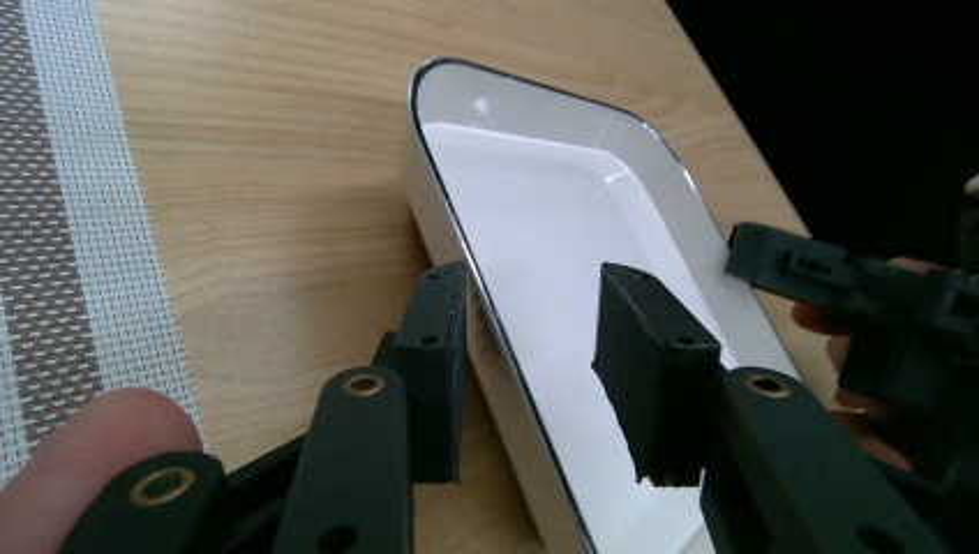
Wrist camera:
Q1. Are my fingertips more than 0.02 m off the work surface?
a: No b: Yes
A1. b

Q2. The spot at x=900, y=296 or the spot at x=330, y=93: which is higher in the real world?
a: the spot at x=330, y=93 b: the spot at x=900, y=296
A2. b

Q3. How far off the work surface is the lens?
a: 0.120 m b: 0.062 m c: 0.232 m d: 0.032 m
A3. a

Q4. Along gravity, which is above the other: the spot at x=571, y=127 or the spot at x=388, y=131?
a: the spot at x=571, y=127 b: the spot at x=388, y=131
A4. a

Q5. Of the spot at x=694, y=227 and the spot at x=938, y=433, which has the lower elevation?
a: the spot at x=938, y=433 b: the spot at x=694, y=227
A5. b

